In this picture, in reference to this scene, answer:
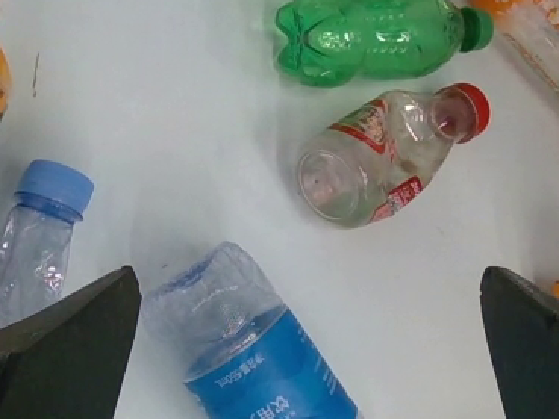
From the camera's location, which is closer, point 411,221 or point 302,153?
point 302,153

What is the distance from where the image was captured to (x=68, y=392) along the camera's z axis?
0.112 metres

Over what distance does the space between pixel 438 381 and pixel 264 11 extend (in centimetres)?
26.7

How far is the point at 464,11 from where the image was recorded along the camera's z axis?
41.4 centimetres

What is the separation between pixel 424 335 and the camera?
1.242 feet

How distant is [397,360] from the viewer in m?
0.367

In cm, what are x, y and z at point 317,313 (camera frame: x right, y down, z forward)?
(2.3, 6.2, 35.3)

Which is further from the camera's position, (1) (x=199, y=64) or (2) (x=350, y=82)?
(2) (x=350, y=82)

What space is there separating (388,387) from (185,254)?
149mm

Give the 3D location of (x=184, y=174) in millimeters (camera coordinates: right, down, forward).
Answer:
(-54, -20, 343)

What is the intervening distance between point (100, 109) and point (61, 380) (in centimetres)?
24.8

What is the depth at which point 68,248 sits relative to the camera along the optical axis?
11.49 inches

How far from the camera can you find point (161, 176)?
33.7cm

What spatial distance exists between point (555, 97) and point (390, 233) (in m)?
0.214

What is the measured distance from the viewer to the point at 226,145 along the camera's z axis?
0.357 meters

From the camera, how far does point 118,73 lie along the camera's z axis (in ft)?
1.123

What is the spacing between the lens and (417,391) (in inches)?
14.46

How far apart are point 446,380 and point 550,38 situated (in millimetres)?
262

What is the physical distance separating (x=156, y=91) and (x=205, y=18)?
0.061 meters

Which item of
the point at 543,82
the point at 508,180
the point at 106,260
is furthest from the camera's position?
the point at 543,82

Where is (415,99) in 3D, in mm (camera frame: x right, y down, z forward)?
(87, -70, 371)

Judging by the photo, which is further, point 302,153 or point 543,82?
point 543,82

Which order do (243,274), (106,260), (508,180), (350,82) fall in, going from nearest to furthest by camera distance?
(243,274) → (106,260) → (350,82) → (508,180)
